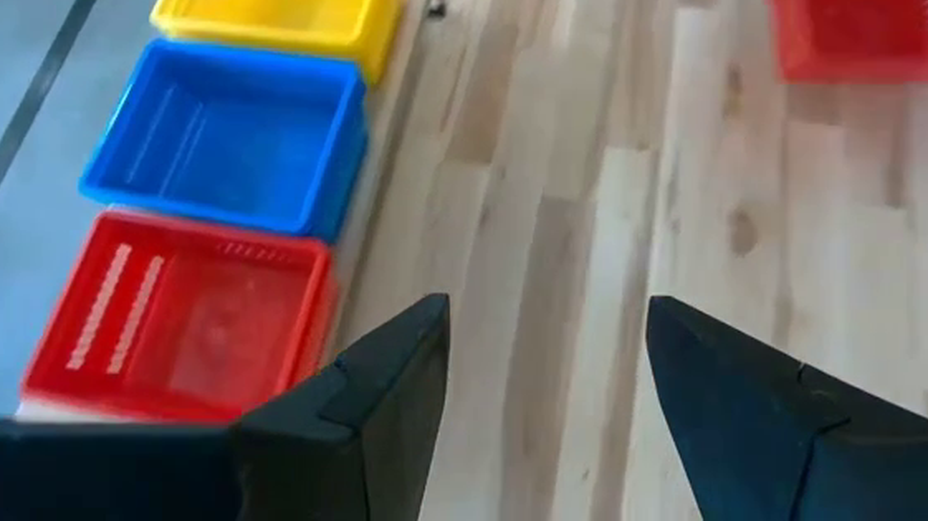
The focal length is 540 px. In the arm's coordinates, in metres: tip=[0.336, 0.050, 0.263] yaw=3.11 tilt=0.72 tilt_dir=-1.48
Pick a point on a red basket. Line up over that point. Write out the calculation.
Red basket: at (187, 329)
Spot straight below the gripper: (572, 400)
Offset right in the image ≈ -0.262 m
Offset up in the image ≈ 0.046 m
Image right, in the arm's axes = (cos(yaw), sin(yaw)) = (cos(3.11), sin(3.11)) = (-1.000, 0.032)
Image up, in the arm's axes = (-sin(yaw), cos(yaw)) = (-0.032, -1.000)
Move = offset right × image right + offset up × image up = -0.262 × (-1.000, 0.032) + 0.046 × (-0.032, -1.000) = (0.261, -0.054) m
New position = tip + move = (0.336, 0.050) + (0.261, -0.054) = (0.597, -0.004) m
Length of the move = √(0.261² + (-0.054)²) = 0.267 m
Lined up before the move (within 0.02 m)? 0.267 ≥ 0.02, so no
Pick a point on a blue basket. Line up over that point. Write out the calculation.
Blue basket: at (232, 148)
Spot straight below the gripper: (572, 400)
Offset right in the image ≈ -0.245 m
Offset up in the image ≈ 0.178 m
Image right, in the arm's axes = (cos(yaw), sin(yaw)) = (cos(3.11), sin(3.11)) = (-1.000, 0.032)
Image up, in the arm's axes = (-sin(yaw), cos(yaw)) = (-0.032, -1.000)
Move = offset right × image right + offset up × image up = -0.245 × (-1.000, 0.032) + 0.178 × (-0.032, -1.000) = (0.239, -0.186) m
New position = tip + move = (0.336, 0.050) + (0.239, -0.186) = (0.575, -0.136) m
Length of the move = √(0.239² + (-0.186)²) = 0.303 m
Lined up before the move (within 0.02 m)? 0.303 ≥ 0.02, so no
